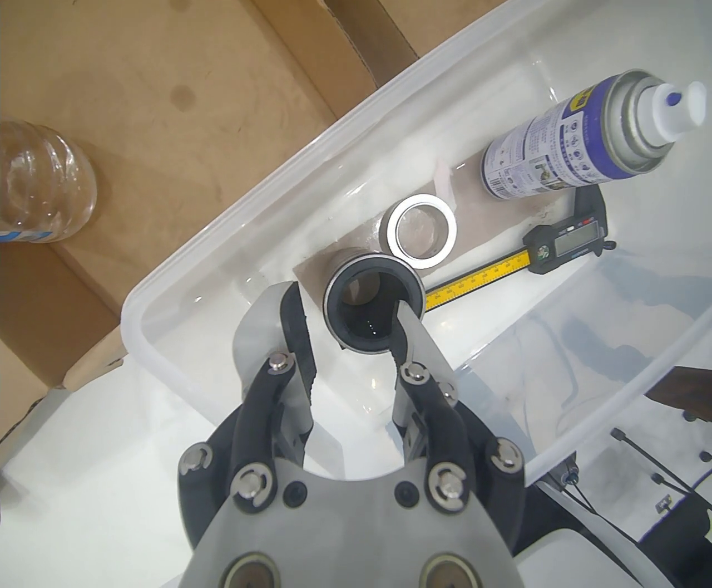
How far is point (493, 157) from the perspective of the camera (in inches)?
6.71

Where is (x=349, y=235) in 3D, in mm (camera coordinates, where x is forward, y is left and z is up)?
(189, 1, 49)

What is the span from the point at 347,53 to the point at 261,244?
11.6cm

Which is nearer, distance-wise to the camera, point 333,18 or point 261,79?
point 333,18

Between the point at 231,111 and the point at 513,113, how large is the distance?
19.3 centimetres

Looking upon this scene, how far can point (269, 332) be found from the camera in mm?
106

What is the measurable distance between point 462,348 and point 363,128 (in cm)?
18.8

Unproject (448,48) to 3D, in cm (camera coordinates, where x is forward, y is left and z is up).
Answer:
(8.6, -3.4, 8.9)

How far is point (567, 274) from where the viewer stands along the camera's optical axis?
22.0cm

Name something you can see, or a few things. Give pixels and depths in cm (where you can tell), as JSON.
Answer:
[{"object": "blue-and-white spray can", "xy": [562, 150], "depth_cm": 12.0}, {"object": "flat silver metal ring", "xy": [420, 231]}, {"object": "yellow scale", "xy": [564, 239], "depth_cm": 19.3}]

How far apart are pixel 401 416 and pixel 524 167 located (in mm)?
152

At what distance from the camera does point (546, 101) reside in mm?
182

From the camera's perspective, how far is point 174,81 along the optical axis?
0.501 feet

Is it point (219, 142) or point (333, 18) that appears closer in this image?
point (333, 18)

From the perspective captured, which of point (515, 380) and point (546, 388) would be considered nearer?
point (546, 388)

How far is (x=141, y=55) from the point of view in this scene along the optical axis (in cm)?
14.6

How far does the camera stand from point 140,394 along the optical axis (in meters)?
0.20

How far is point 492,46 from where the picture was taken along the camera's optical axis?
164 millimetres
